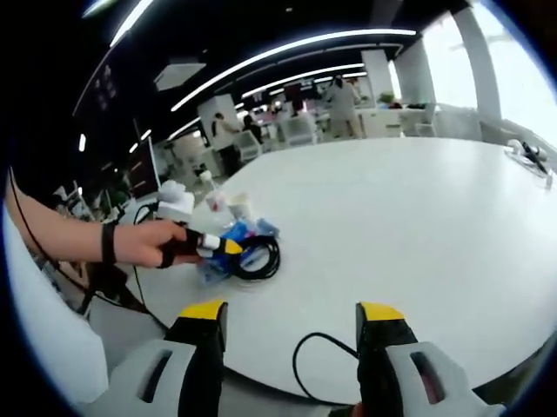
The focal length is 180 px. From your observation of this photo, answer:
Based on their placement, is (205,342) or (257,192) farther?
(257,192)

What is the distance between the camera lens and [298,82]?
8.885 ft

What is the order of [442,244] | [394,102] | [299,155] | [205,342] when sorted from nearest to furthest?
1. [205,342]
2. [442,244]
3. [299,155]
4. [394,102]

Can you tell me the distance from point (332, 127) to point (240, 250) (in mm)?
2972

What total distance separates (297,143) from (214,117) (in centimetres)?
166.3

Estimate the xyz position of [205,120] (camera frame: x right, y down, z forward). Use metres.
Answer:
(-2.472, -2.929, 4.633)

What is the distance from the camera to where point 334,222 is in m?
0.418

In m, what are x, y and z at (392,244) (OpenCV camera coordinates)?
(0.201, 0.054, 0.311)

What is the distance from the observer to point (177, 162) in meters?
4.627

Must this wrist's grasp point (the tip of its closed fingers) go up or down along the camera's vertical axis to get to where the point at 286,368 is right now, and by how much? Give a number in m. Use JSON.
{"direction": "down", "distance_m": 0.149}

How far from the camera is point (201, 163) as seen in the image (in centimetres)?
399.4

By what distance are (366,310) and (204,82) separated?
5167mm

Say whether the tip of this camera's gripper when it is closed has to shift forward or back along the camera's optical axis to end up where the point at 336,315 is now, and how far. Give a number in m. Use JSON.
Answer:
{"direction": "forward", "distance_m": 0.108}

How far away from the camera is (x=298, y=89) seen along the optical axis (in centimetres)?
274.8

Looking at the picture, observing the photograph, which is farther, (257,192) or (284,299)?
(257,192)

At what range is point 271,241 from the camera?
387mm

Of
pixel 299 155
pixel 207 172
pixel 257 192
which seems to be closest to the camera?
pixel 207 172

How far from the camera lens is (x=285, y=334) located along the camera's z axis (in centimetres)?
23.1

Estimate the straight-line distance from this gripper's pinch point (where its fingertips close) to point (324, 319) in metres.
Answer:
0.152

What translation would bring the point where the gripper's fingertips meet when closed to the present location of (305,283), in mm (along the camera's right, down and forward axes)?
(21, 61, 175)

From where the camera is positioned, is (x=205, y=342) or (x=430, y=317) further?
(x=430, y=317)

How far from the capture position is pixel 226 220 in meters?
0.522

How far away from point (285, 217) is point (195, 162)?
445.2 centimetres

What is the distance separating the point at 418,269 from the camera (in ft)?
0.804

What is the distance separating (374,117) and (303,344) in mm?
3330

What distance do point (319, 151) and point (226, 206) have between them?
2.164ft

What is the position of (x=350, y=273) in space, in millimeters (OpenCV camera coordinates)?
(108, 97, 292)
